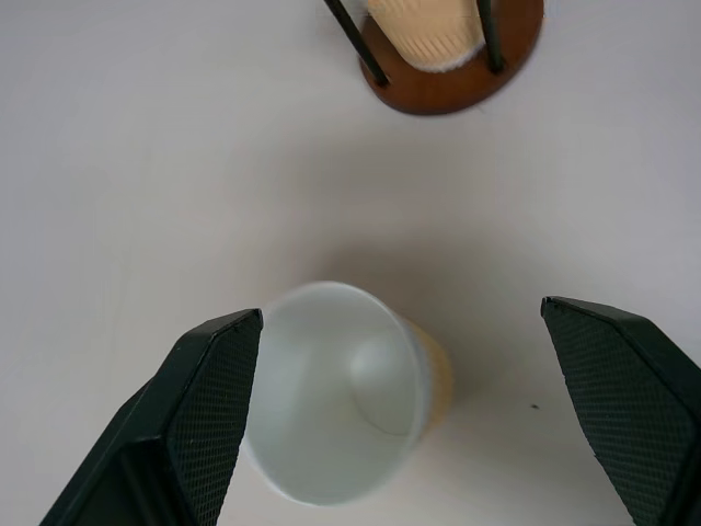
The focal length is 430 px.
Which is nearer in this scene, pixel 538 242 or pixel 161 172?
pixel 538 242

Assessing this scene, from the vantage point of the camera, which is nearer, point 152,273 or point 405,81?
point 405,81

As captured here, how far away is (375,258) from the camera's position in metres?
0.24

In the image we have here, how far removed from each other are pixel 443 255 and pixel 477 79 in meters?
0.09

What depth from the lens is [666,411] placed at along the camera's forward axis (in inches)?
2.47

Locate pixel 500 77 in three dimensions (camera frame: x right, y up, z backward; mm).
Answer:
(76, 96, -218)

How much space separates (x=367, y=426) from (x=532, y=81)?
19.2 centimetres

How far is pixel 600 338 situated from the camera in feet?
0.26

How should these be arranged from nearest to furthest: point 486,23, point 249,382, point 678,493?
point 678,493
point 249,382
point 486,23

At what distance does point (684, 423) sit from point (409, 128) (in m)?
0.21

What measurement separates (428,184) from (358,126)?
58 millimetres

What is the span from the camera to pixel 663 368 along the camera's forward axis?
0.07 meters

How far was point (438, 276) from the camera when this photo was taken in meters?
0.22

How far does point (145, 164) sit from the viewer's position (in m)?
0.33

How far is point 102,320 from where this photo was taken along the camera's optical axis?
327mm

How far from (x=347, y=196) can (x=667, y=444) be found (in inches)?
8.04

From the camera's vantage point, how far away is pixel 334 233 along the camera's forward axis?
250 millimetres

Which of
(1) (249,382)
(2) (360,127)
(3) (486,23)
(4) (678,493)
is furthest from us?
(2) (360,127)

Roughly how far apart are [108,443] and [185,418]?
1.0 cm

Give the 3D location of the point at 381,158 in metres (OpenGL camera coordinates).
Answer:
(0.017, 0.061, -0.245)

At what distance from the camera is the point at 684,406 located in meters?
0.06

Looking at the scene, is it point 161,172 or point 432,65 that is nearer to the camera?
point 432,65

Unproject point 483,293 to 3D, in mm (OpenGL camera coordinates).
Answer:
(65, -14, -211)
